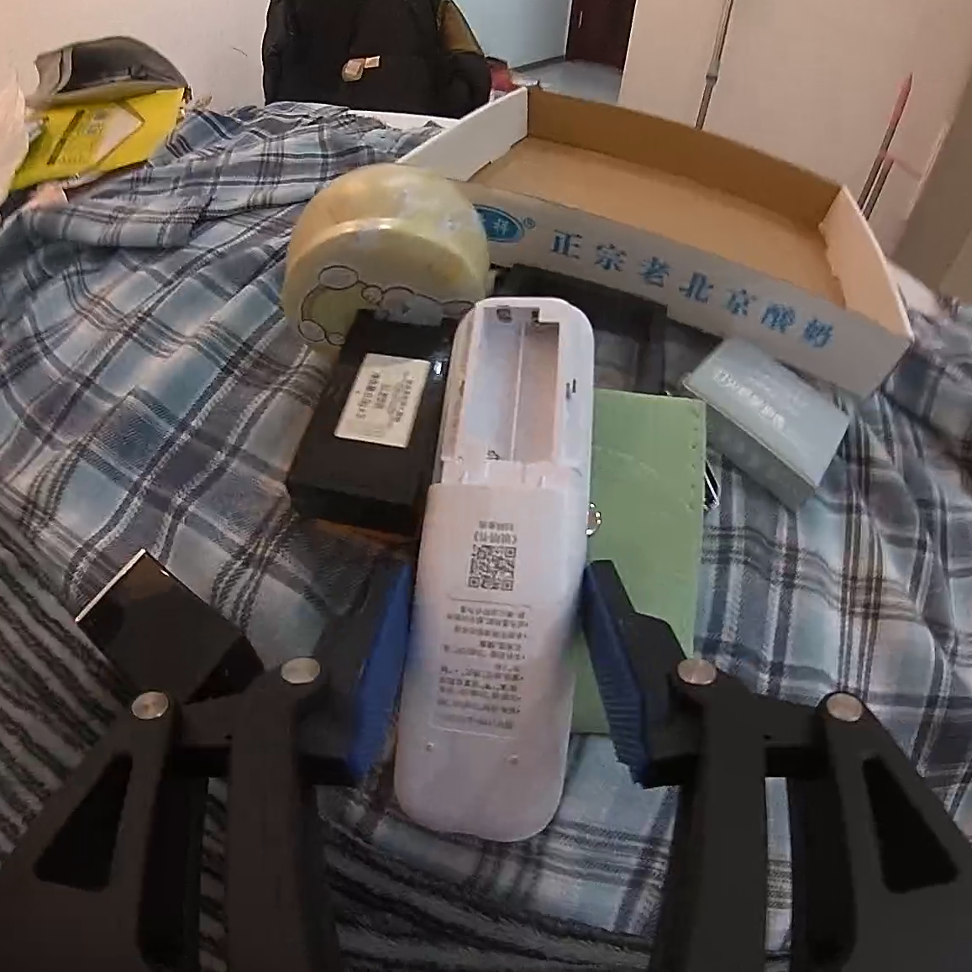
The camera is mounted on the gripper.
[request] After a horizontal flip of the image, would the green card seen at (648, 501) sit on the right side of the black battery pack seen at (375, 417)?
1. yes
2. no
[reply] 2
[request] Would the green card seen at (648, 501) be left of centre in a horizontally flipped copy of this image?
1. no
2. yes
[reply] 2
